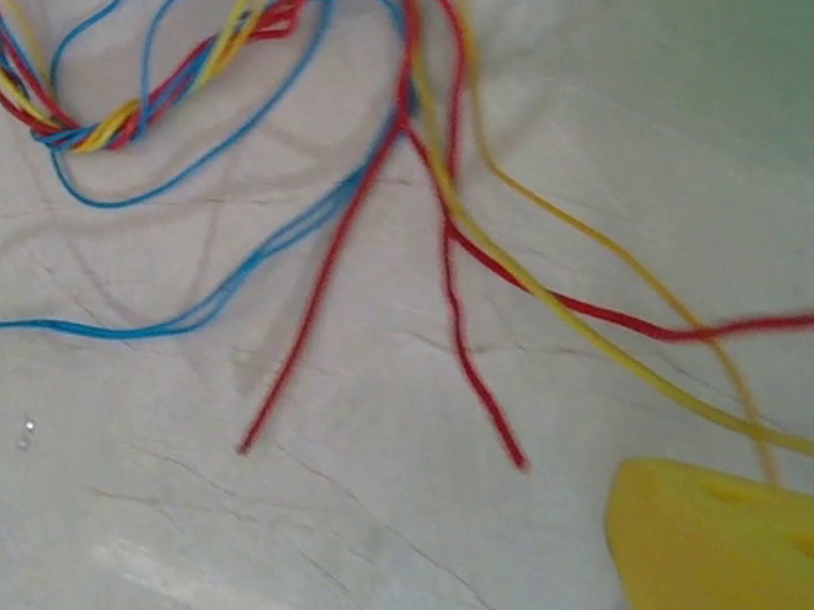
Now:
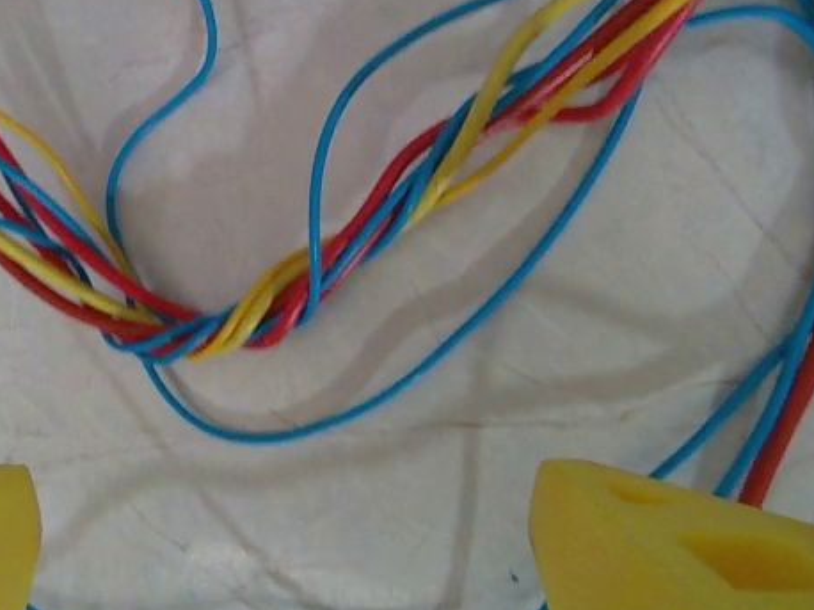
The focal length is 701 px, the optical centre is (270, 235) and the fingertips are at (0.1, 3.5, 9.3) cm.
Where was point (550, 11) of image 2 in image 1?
out of view
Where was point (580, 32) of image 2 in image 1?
out of view
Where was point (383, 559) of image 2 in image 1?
[157, 276]
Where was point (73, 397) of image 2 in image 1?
[7, 180]
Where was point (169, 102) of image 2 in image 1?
[98, 13]
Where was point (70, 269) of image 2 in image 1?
[18, 87]
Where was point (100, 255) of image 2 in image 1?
[38, 84]
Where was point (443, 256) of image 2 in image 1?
[221, 108]
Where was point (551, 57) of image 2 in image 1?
[268, 3]
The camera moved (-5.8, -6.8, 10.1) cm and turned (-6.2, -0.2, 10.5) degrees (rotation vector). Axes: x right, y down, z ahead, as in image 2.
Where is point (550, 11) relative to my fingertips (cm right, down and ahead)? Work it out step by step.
In image 1: out of view, so can't triangulate
Depth ≈ 10.4 cm
Right of the camera = (x − centre x) × depth ÷ focal length = (550 − 270) × 10.4 ÷ 701 = 4.2 cm
Down from the camera = (y − centre y) × depth ÷ focal length = (11 − 235) × 10.4 ÷ 701 = -3.3 cm
Offset = (right, down, depth) − fingertips = (4.2, -3.3, 10.4) − (0.1, 3.5, 9.3) = (4.1, -6.8, 1.1) cm
Between the fingers? no
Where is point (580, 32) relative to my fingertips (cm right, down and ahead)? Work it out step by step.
In image 1: out of view, so can't triangulate
Depth ≈ 10.8 cm
Right of the camera = (x − centre x) × depth ÷ focal length = (580 − 270) × 10.8 ÷ 701 = 4.8 cm
Down from the camera = (y − centre y) × depth ÷ focal length = (32 − 235) × 10.8 ÷ 701 = -3.1 cm
Offset = (right, down, depth) − fingertips = (4.8, -3.1, 10.8) − (0.1, 3.5, 9.3) = (4.7, -6.6, 1.5) cm
Between the fingers? no
